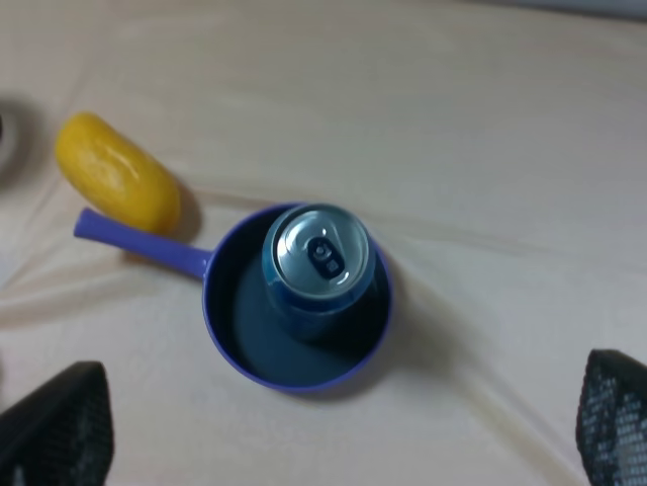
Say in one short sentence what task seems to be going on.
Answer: A robot or hand-held gripper seems to be putting a can into a toy pan or taking it out.
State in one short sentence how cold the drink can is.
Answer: I can't tell the can's temperature from a photo.
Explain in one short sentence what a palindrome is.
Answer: A palindrome is a word or phrase that reads the same forwards and backwards.
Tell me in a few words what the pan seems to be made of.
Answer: Probably plastic.
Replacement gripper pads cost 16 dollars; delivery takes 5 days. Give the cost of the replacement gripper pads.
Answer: 16 dollars
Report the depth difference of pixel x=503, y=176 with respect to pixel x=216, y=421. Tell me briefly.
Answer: by 8 cm
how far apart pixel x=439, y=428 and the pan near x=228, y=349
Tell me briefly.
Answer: The distance is about 18 cm.
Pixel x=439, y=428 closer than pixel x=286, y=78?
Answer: yes
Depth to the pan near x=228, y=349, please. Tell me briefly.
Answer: Looks like 47 cm.
